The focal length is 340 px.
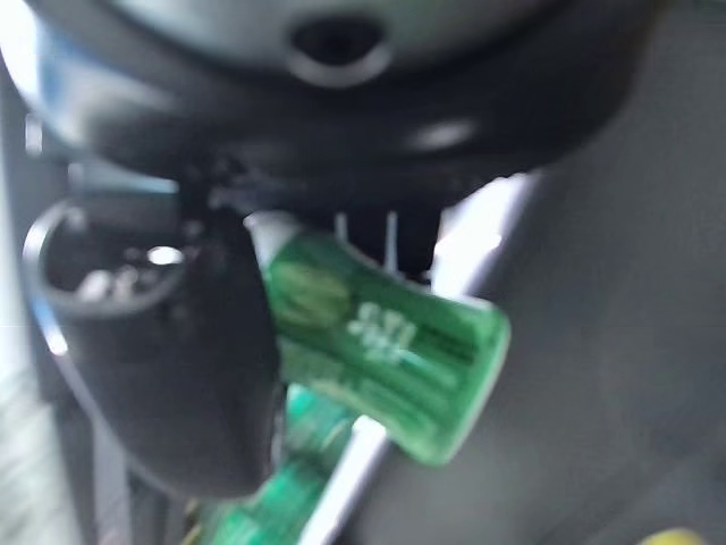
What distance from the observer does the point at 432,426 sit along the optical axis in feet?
0.24

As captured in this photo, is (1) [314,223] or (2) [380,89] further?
(1) [314,223]

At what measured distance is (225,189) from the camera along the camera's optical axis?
0.184 ft

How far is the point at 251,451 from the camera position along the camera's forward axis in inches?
2.61

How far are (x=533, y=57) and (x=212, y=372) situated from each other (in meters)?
0.07

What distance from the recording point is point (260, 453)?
6.8 centimetres

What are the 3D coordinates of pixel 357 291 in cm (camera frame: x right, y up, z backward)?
(-0.1, -0.1, -7.5)

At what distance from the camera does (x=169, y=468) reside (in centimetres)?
6.4

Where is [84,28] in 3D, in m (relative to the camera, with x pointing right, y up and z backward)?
(-0.032, 0.030, -0.039)

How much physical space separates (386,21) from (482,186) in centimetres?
3.3

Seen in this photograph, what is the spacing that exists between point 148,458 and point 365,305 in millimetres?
51

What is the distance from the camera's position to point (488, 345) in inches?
2.84

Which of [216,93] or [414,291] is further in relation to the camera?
[414,291]

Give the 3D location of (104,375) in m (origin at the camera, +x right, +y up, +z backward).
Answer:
(-0.039, -0.014, -0.052)

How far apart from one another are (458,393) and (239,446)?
0.04 metres

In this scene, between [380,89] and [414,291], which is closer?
[380,89]

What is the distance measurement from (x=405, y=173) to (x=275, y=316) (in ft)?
0.12

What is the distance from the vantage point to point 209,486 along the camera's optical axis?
2.73 inches

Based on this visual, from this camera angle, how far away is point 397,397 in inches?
2.92

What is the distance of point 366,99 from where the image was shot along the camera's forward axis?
0.171 feet

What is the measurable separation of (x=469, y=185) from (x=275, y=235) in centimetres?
4.1
